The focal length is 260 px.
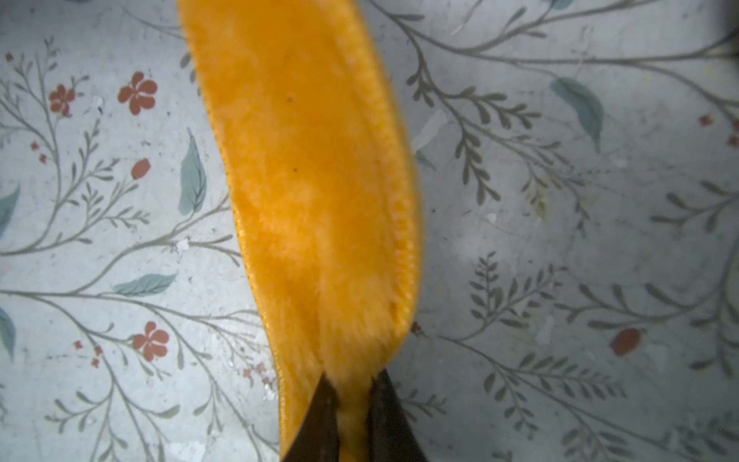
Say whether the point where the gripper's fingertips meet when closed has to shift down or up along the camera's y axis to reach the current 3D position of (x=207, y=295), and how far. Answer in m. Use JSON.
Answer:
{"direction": "up", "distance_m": 0.025}

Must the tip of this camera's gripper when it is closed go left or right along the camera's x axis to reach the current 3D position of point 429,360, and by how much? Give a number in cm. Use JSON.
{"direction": "right", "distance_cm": 2.6}

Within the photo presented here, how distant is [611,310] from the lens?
88 millimetres

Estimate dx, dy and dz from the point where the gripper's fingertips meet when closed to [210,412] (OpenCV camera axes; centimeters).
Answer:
(-6.0, 1.9, 0.9)

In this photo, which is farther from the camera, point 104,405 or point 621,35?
point 104,405

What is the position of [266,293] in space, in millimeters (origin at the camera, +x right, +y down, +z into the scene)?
(-35, 24, 100)

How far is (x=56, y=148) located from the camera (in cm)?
11.1

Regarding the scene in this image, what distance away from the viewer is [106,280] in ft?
0.357

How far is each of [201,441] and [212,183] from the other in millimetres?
97

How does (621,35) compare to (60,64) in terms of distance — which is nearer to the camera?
(621,35)

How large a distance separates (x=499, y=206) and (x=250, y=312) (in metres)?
0.101

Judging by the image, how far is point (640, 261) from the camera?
0.287ft

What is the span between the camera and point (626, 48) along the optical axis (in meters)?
0.088

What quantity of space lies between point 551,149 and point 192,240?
13.9 centimetres

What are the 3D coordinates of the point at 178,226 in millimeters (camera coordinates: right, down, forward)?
(-73, 0, 106)

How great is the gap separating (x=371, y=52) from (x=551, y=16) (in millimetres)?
64

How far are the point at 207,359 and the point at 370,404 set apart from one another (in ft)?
0.229

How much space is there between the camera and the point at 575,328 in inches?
3.53

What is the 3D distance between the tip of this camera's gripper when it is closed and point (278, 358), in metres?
0.031

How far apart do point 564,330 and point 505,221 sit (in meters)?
0.040

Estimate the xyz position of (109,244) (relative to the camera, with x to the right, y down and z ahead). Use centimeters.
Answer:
(-10.4, 0.7, 10.9)

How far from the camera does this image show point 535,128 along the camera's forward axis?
0.091 m

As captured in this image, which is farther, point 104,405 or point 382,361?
point 104,405

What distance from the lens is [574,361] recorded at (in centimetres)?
9.0

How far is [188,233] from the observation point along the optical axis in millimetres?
105
